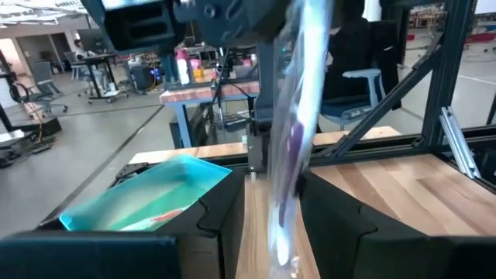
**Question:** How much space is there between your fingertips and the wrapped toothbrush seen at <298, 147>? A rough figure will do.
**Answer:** Estimated at 3 cm.

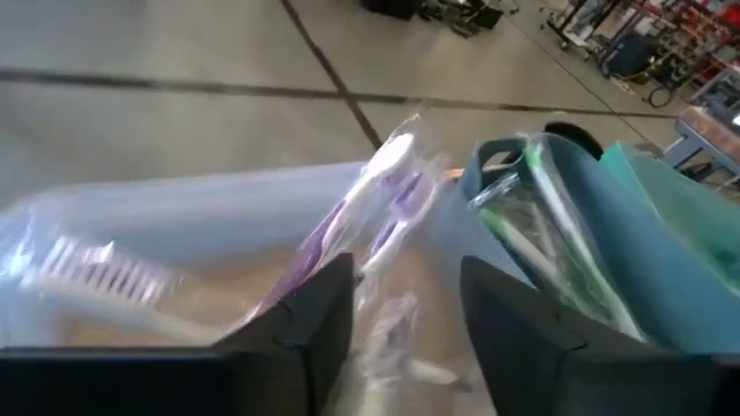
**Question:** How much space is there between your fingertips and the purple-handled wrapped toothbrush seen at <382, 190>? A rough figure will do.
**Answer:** Estimated at 7 cm.

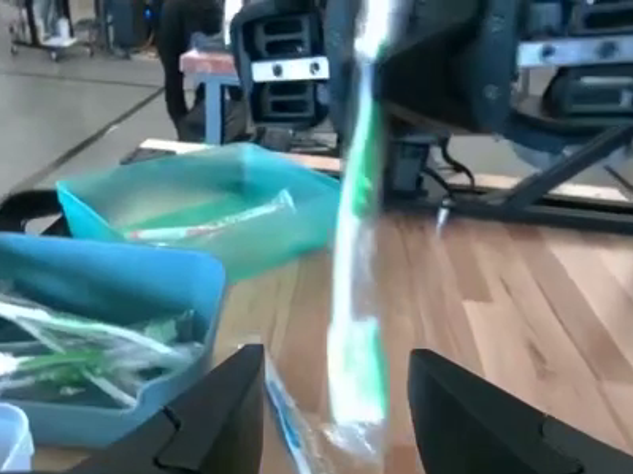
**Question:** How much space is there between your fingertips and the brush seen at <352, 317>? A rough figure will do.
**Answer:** Estimated at 5 cm.

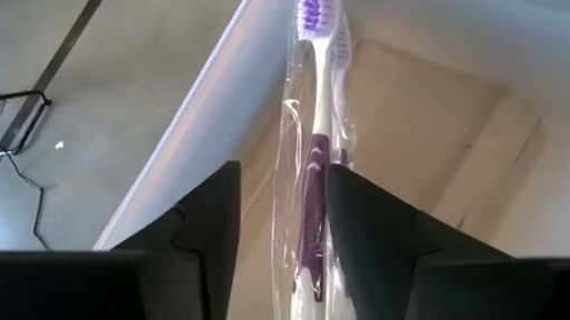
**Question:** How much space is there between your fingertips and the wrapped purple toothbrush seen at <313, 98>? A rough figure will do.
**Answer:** Estimated at 4 cm.

